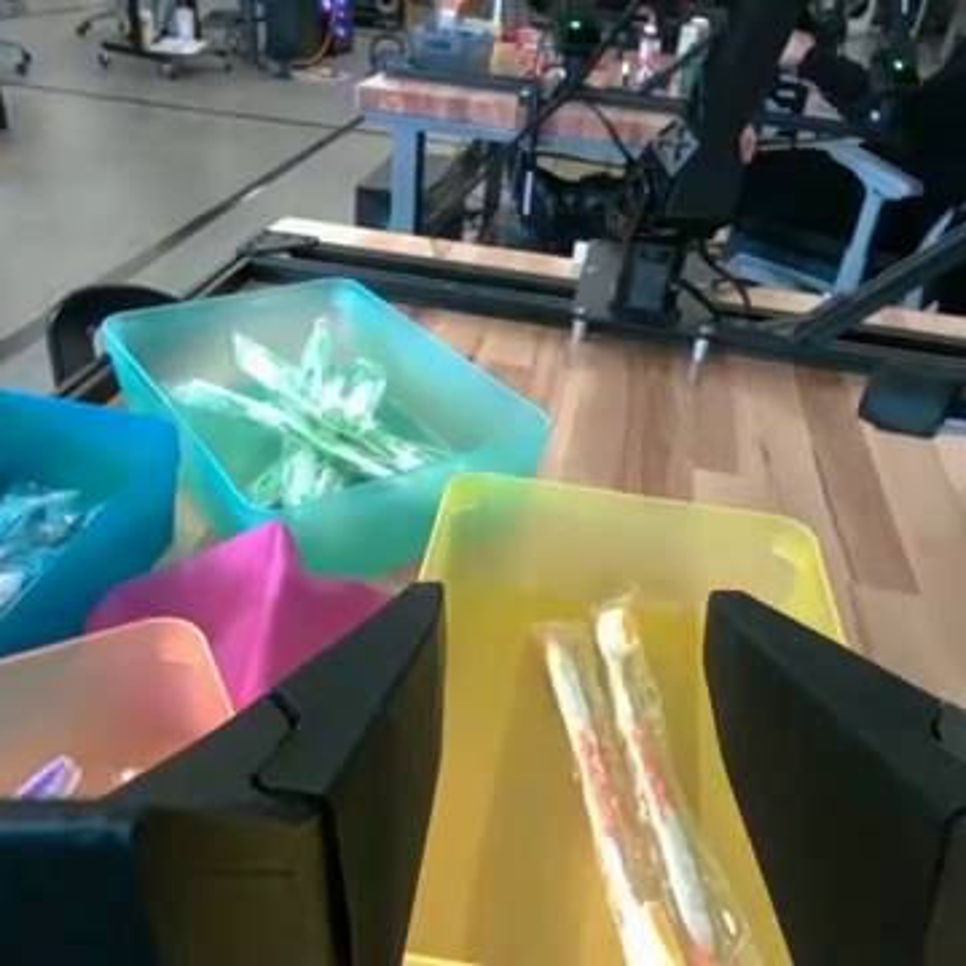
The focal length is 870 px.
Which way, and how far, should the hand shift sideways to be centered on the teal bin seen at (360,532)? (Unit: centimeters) Estimate: 8.2 centimeters to the left.
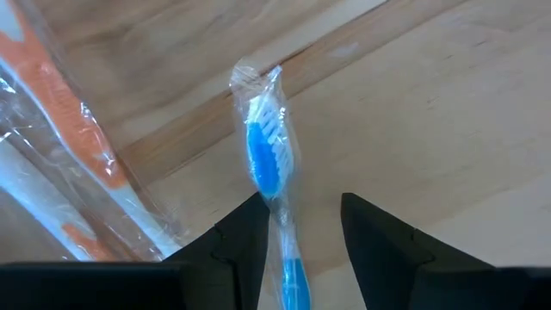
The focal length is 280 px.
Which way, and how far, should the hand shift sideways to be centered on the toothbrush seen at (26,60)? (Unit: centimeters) Estimate: 8.4 centimeters to the left.
